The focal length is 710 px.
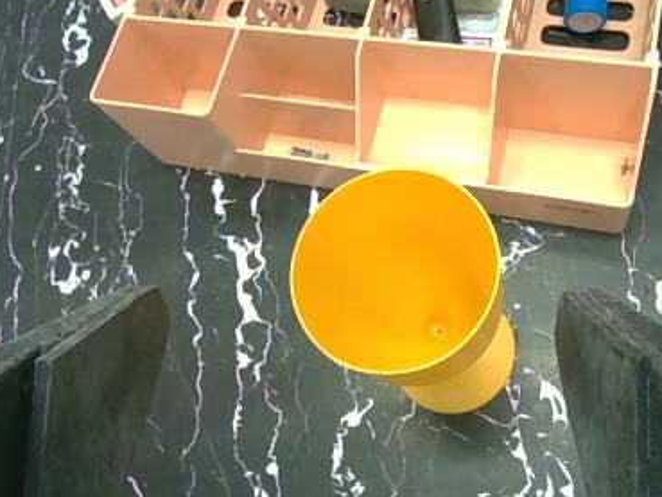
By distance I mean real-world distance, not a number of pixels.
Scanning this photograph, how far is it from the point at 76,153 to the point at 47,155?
0.080ft

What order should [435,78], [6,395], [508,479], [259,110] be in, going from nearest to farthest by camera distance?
[6,395] < [508,479] < [435,78] < [259,110]

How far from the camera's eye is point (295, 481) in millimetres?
419

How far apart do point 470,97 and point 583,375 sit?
32.3cm

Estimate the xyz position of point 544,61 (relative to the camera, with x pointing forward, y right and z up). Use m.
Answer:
(0.366, 0.114, 0.100)

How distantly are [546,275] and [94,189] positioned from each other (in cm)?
32.6

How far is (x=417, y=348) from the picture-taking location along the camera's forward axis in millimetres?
370

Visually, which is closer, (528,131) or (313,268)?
(313,268)

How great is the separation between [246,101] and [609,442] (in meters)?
0.363

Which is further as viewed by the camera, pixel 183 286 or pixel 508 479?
pixel 183 286

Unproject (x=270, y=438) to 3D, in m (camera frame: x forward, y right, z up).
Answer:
(0.432, -0.036, -0.113)

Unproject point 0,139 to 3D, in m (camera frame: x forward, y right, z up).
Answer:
(0.568, -0.256, 0.086)

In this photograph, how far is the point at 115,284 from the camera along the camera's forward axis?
49.6 cm

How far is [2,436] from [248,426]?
1.167 feet

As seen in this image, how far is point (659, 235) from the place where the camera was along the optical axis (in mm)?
404

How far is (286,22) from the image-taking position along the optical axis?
0.481m

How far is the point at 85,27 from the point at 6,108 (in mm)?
90

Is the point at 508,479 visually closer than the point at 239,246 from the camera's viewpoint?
Yes

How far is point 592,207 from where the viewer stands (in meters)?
0.384

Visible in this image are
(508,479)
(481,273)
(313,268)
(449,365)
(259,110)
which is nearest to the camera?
(449,365)

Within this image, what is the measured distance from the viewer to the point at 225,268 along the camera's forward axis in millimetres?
477

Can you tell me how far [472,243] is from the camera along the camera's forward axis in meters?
0.308

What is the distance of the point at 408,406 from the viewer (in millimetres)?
415
